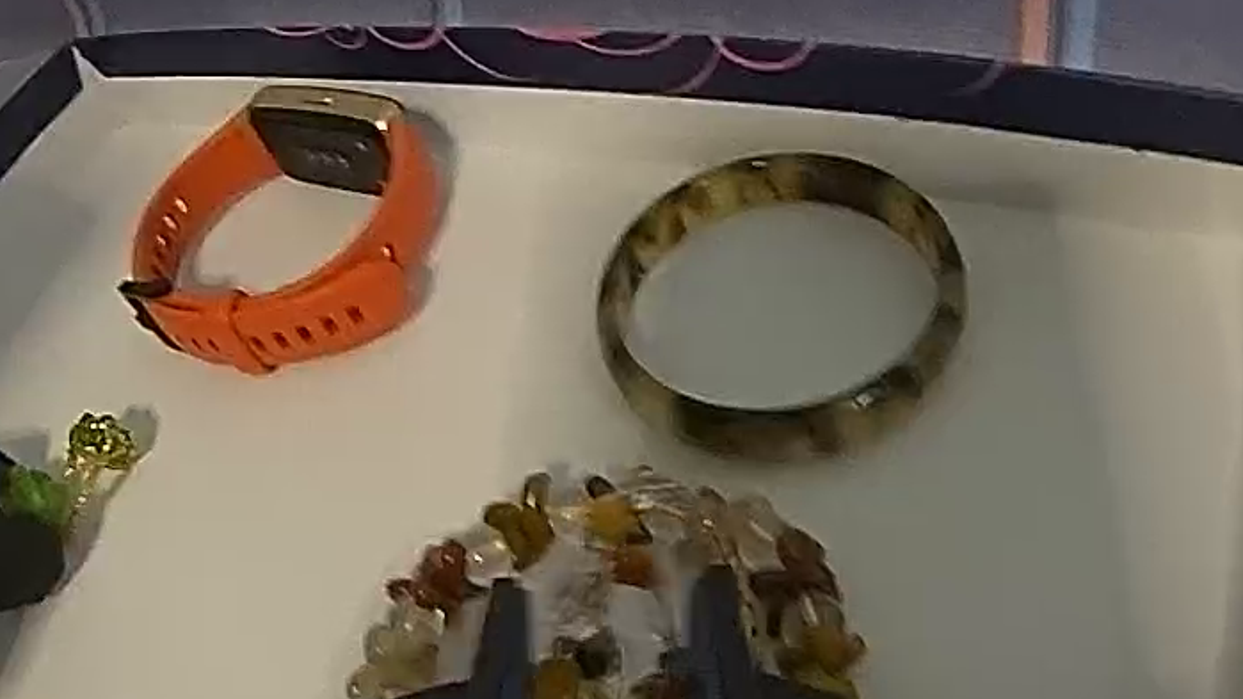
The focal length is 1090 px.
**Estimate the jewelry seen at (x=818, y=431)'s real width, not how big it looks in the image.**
Just about 0.06 m.

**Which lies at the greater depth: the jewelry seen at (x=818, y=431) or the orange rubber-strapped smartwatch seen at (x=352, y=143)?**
The orange rubber-strapped smartwatch, I'd say.

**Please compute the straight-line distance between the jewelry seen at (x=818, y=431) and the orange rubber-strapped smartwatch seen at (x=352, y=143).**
~0.11 m

